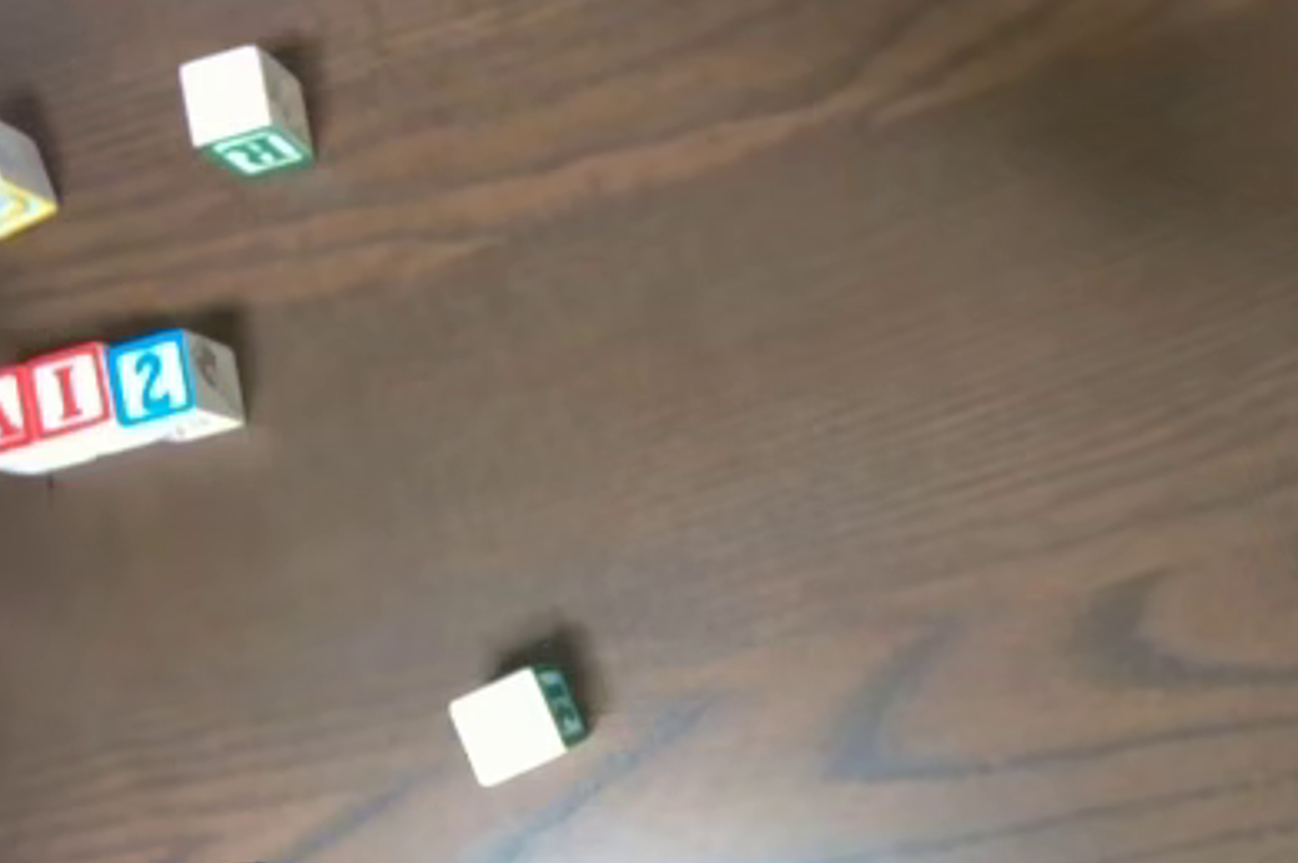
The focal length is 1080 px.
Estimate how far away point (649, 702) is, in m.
0.377
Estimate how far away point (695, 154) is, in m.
0.386
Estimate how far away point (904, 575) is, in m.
0.371
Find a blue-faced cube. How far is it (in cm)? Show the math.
Position in the image: (167, 370)
Edge pixels: (163, 332), (185, 439)
Apparent span = √((185 - 163)² + (439 - 332)²) = 109 px
True span ≈ 3.8 cm
Distance from the camera = focal length · true span / apparent span = 1080 · 3.8 / 109 = 37.7 cm
